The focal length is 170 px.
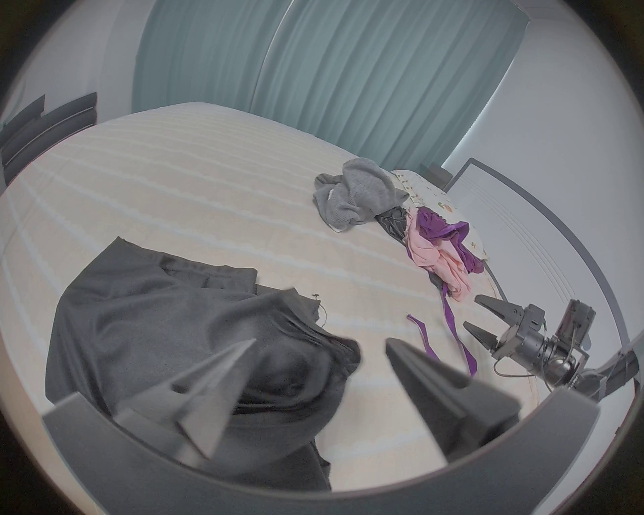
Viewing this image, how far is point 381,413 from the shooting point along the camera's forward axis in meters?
0.152

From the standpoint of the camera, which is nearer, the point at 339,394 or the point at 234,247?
the point at 339,394

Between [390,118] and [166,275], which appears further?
[390,118]

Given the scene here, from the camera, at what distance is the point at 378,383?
0.178 m

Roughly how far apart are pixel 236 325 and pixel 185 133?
64.2cm

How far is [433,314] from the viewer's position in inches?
11.89

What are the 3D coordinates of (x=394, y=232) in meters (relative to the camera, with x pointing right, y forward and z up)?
(0.200, 0.449, 0.069)

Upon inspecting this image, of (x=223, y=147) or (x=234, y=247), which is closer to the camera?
(x=234, y=247)

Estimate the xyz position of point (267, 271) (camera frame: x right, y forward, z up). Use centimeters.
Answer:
(-7.1, 22.1, -1.8)

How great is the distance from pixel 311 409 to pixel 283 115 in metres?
1.639

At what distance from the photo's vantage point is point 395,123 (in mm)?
1102

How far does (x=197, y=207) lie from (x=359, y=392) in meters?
0.345

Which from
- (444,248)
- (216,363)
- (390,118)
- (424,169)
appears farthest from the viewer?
(424,169)

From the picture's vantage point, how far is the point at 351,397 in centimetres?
15.6

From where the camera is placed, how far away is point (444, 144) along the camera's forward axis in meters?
1.142

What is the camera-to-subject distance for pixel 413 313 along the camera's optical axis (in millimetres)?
281

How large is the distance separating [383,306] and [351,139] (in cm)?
142.9

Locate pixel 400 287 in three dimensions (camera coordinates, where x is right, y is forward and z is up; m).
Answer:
(0.153, 0.315, -0.057)

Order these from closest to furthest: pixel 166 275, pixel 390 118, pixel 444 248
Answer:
pixel 166 275 → pixel 444 248 → pixel 390 118

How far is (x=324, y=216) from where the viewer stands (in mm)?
343

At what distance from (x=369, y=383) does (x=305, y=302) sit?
125 mm

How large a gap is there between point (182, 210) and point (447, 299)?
571 millimetres

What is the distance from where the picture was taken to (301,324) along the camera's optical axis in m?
0.173
